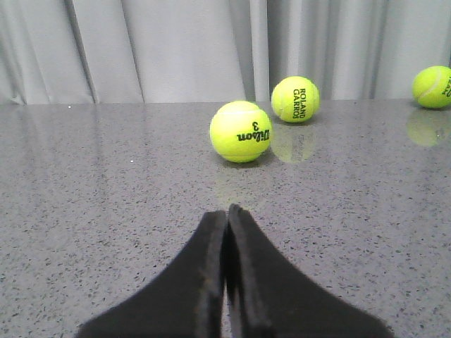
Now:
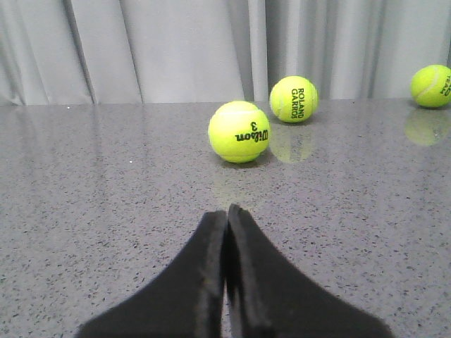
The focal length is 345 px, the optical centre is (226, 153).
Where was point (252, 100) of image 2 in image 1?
[253, 100]
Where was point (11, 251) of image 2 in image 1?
[11, 250]
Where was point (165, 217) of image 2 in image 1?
[166, 216]
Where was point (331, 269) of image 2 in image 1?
[333, 269]
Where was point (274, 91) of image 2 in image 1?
[276, 91]
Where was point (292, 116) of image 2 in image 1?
[294, 116]
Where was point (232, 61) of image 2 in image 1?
[233, 61]
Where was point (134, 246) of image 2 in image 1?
[135, 246]
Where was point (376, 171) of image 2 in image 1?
[378, 171]
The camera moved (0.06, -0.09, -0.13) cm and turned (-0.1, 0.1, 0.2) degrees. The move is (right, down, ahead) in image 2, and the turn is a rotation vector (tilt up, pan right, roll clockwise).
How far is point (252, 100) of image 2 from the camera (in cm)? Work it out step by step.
Same point in image 1: (253, 100)
Lens distortion: small
With the camera's turn undone = (253, 100) rotated by (0.1, -0.1, -0.2) degrees = (252, 99)
Parallax in y = 99 − 100 = -1 px, too small to triangulate
Depth by eye ≈ 67.6 cm
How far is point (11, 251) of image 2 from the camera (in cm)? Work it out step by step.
Same point in image 1: (11, 250)
Lens distortion: small
With the camera's turn undone = (11, 250) rotated by (0.1, -0.1, -0.2) degrees = (11, 250)
Parallax in y = 250 − 251 = -1 px, too small to triangulate
Depth by eye ≈ 26.4 cm
